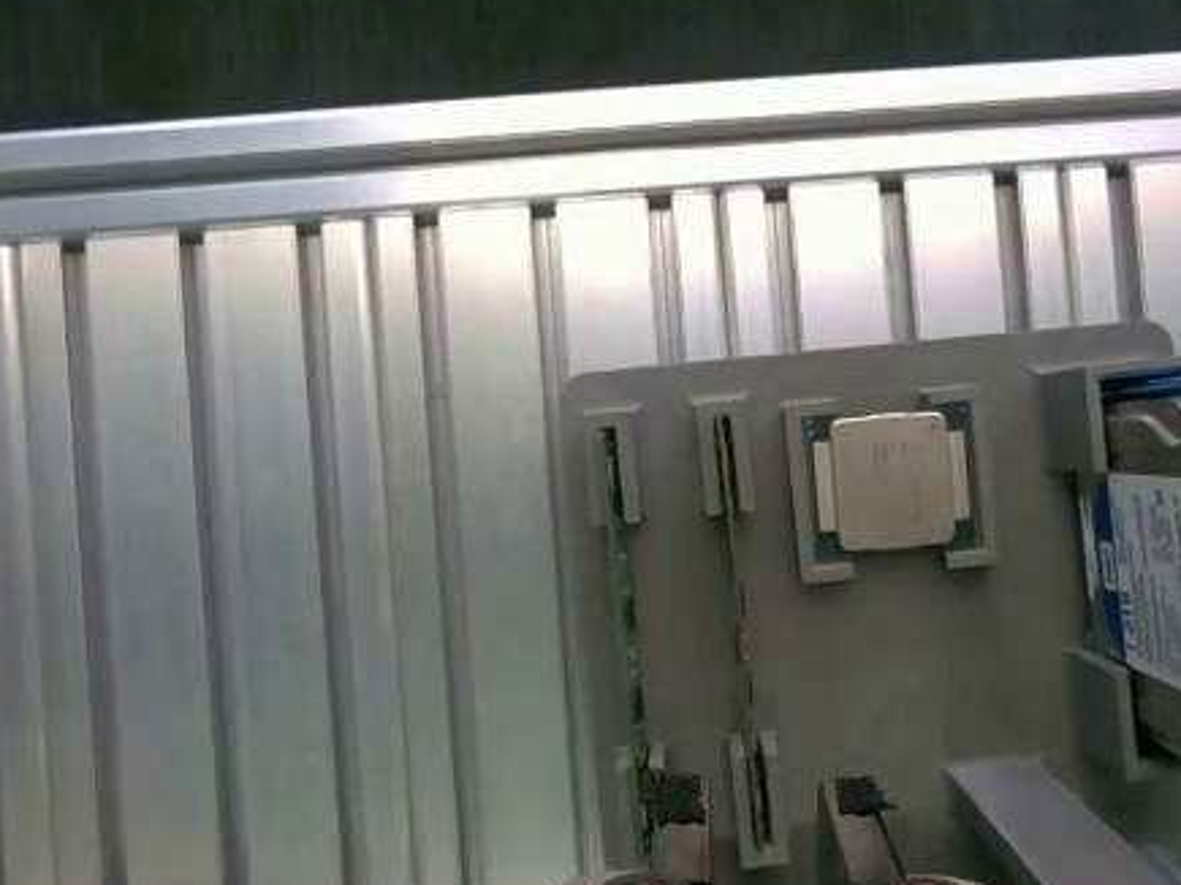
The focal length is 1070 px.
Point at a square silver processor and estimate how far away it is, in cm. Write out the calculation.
Pixel: (891, 479)
Edges: (885, 413), (899, 546)
Size in pixels = √((899 - 885)² + (546 - 413)²) = 134 px
Actual size ≈ 4.3 cm
Distance = focal length · actual size / size in pixels = 1070 · 4.3 / 134 = 34.3 cm
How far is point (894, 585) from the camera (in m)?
0.354
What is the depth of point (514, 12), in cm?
121.2
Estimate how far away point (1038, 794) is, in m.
0.325
